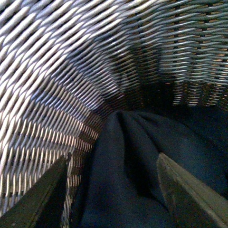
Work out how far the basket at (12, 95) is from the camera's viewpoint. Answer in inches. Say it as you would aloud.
Eight inches.
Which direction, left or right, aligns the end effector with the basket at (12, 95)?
Left.
